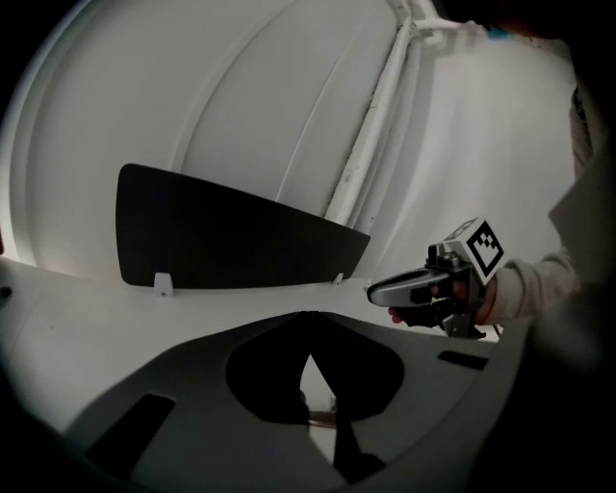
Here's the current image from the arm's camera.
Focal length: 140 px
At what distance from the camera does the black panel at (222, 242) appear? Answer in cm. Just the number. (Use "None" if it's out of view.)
28.2
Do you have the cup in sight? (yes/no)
no
